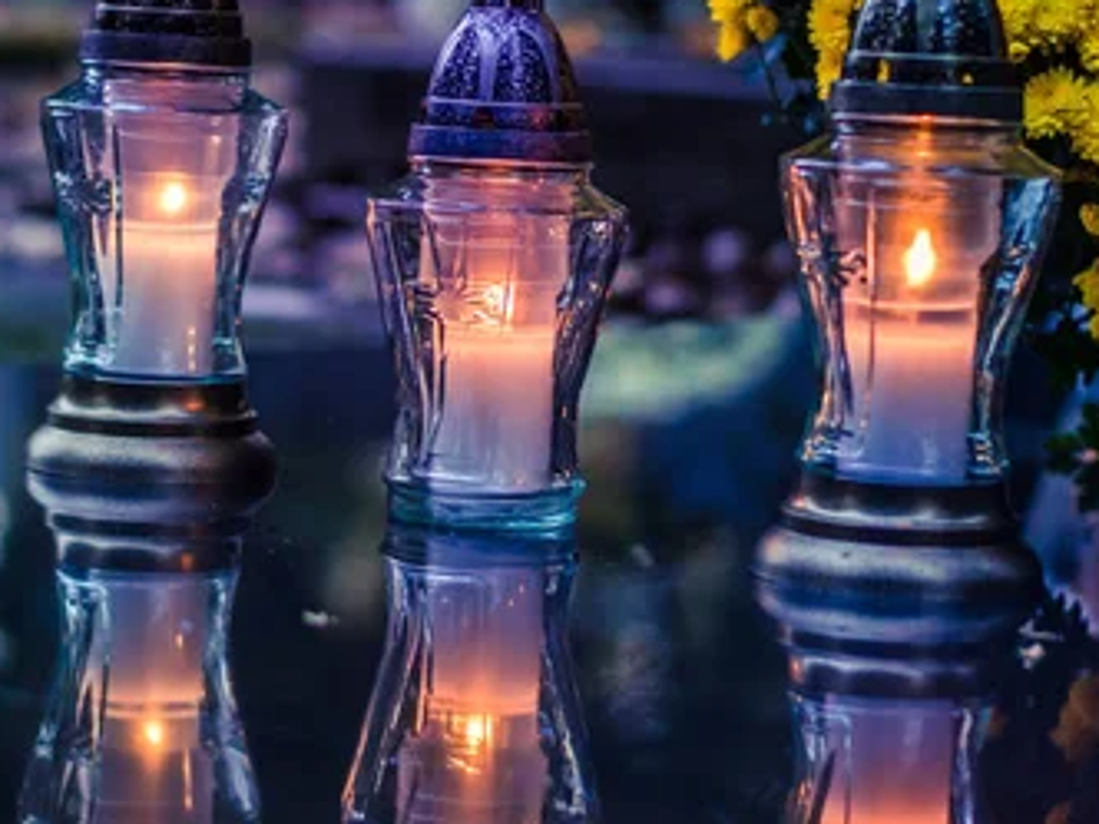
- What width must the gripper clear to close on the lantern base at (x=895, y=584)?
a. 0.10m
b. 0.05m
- a.
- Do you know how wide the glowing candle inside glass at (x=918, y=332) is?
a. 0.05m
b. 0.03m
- a.
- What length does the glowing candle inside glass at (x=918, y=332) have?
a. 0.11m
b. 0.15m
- a.
